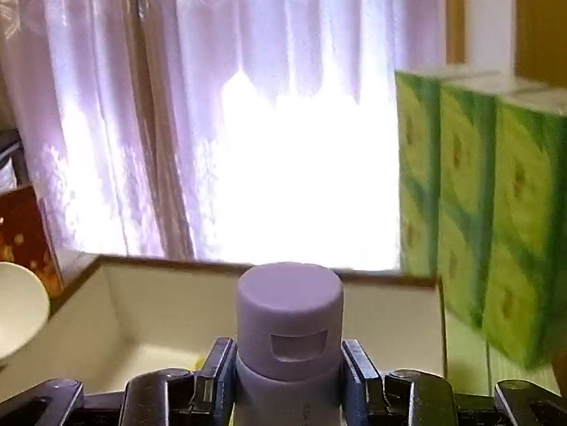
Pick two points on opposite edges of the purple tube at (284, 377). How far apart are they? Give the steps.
Real span ≈ 2.4 cm
Opposite edges: (236, 377), (339, 378)
Span in the image = √((339 - 236)² + (378 - 377)²) = 103 px
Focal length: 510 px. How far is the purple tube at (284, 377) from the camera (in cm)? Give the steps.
Depth = focal length · real span / span in the image = 510 · 2.4 / 103 = 11.9 cm
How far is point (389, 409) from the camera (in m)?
0.094
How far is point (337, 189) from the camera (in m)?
1.536
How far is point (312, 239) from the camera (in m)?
1.630
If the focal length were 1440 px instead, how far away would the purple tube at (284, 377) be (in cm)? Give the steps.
Depth = focal length · real span / span in the image = 1440 · 2.4 / 103 = 33.6 cm
